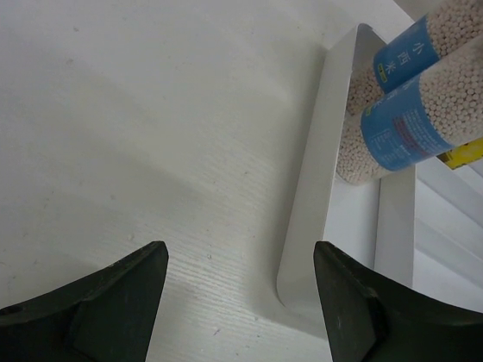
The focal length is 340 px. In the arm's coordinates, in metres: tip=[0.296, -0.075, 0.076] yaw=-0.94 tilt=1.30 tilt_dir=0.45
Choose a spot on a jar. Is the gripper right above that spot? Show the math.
Jar: at (475, 92)
Going straight down, the gripper lands at: (183, 273)
Error right in the image ~ 0.124 m
Error up in the image ~ 0.097 m
Image right, in the arm's axes = (cos(yaw), sin(yaw)) = (cos(-0.94), sin(-0.94)) = (0.590, -0.808)
Image up, in the arm's axes = (-sin(yaw), cos(yaw)) = (0.808, 0.590)
Move = error right * image right + error up * image up = 0.124 * (0.590, -0.808) + 0.097 * (0.808, 0.590) = (0.152, -0.043) m
Target = tip + move = (0.296, -0.075) + (0.152, -0.043) = (0.448, -0.118) m
Length of the move = sqrt(0.152**2 + (-0.043)**2) = 0.158 m
Lined up (within 0.02 m)? 0.158 >= 0.02, so no
